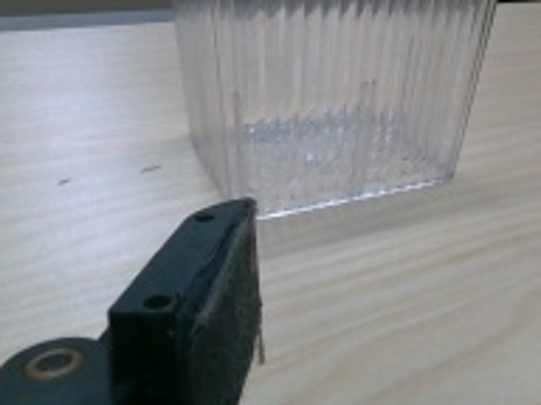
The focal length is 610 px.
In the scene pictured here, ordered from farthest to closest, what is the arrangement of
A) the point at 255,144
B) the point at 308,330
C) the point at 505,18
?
1. the point at 505,18
2. the point at 255,144
3. the point at 308,330

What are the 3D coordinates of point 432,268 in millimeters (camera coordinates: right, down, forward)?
(56, 23, 206)

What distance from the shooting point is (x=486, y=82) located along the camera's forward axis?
35.7cm

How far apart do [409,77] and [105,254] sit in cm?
12.1

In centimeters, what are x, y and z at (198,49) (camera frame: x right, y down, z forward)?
(-2.5, -5.5, 22.6)

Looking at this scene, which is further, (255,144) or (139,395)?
(255,144)

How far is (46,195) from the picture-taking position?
245mm

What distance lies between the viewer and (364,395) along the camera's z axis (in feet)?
0.529

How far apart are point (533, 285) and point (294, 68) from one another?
4.27 inches

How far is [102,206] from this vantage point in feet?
0.784

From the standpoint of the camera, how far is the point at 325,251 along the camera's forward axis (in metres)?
0.214

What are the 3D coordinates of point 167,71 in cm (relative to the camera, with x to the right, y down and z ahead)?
(-5.6, -7.4, 35.7)

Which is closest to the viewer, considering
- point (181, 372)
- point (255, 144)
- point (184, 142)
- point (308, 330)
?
point (181, 372)

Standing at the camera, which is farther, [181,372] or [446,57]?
[446,57]

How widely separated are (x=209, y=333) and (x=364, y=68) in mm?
150

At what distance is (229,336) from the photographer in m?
0.083

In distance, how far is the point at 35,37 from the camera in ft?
1.326

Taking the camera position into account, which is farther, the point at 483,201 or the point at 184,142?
the point at 184,142

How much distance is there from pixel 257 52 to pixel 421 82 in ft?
0.211

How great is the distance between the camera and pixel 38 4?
59.09 inches

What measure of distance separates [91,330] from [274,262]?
60 mm

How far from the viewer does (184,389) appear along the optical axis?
2.79 inches

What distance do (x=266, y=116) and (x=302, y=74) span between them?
1.9 cm
